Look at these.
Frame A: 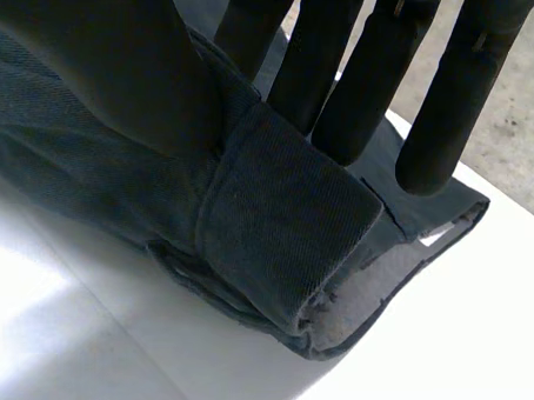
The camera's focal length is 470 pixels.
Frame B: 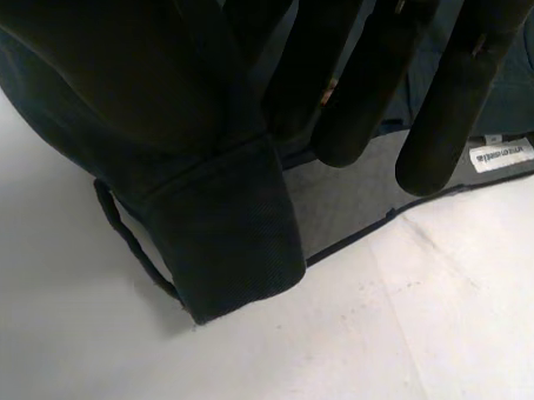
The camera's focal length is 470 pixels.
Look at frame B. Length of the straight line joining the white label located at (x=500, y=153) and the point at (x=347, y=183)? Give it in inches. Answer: About 6.0 inches.
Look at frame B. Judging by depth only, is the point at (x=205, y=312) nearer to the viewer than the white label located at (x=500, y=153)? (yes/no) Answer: Yes.
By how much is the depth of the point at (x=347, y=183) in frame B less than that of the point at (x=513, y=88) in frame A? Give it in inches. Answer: 12.8 inches.
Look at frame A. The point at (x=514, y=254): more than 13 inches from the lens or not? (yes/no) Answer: Yes.
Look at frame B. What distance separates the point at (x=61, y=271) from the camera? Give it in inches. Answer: About 6.2 inches.
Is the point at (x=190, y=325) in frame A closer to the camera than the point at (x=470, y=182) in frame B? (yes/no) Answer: Yes.
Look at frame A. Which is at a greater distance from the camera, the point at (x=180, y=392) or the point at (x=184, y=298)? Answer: The point at (x=184, y=298).
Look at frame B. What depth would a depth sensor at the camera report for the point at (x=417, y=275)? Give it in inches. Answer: About 9.5 inches.
